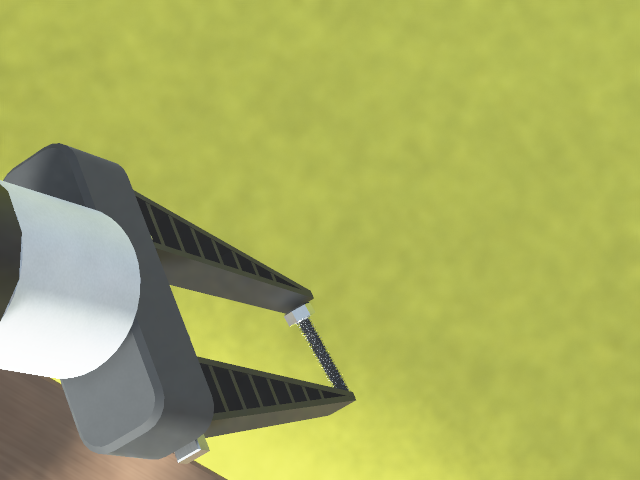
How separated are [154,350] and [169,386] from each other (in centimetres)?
1.1

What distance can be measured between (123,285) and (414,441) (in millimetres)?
1380

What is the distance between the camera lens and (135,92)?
1916 millimetres

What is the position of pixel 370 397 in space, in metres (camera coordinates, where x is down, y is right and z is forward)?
(0.164, 0.053, 1.855)

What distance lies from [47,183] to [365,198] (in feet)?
4.50

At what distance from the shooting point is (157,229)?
1.839 feet

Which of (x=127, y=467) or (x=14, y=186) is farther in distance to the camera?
(x=127, y=467)

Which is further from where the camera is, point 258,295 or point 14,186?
point 258,295

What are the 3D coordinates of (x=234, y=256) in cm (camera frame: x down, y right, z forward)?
(0.6, -2.9, 60.2)

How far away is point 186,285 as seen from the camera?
0.59 m

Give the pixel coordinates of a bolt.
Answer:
(303,319)

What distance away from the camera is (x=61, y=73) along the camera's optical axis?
192.2 centimetres

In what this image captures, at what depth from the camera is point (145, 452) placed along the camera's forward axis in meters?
0.51

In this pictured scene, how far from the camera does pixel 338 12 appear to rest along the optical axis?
6.304ft

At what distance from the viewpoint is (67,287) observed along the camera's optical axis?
0.47m

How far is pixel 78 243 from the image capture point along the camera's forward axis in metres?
0.47

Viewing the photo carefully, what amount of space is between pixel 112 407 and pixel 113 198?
6.6cm

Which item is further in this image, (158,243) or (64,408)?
(64,408)
